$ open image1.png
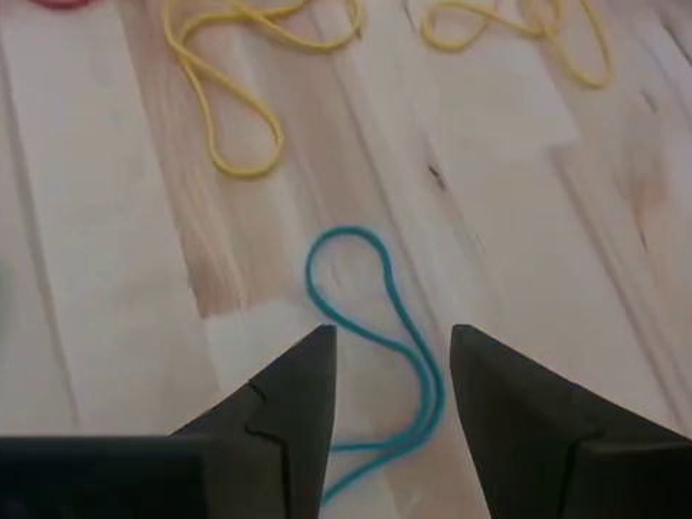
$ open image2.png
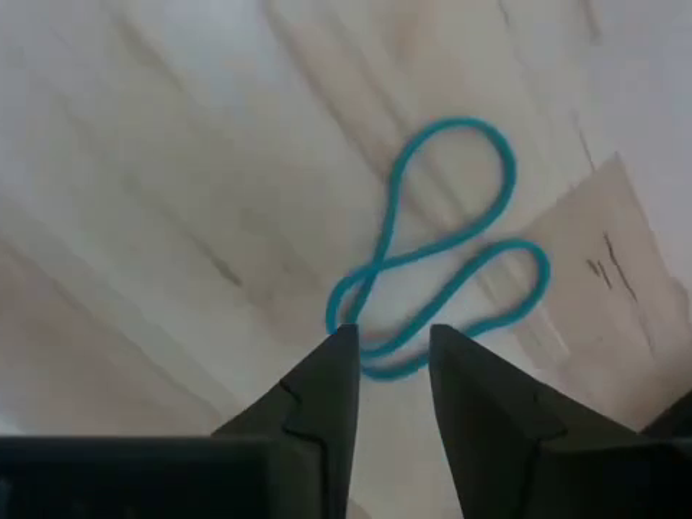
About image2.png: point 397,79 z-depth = 4.6 in
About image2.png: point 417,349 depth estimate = 5.7 in
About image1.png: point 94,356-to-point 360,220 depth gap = 1.1 in
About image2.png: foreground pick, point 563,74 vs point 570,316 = point 563,74
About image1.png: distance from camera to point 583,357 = 7.0 in
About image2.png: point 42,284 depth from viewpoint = 4.4 in
